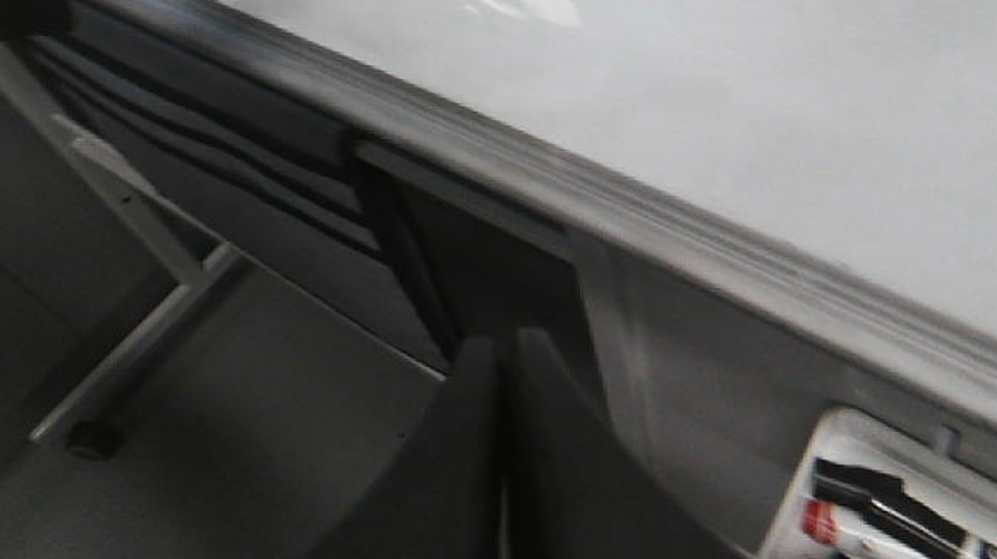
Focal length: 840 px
In this wrist-cam shot, should you move up or down to point straight at the marker at pixel (872,492)? Down.
What distance along the pointing axis separates the jaws from the marker at pixel (872,492)? 15.0 centimeters.
In which direction and by how much should the end effector translate sideways to align with the marker at pixel (872,492)? 13.6 centimeters to the right.
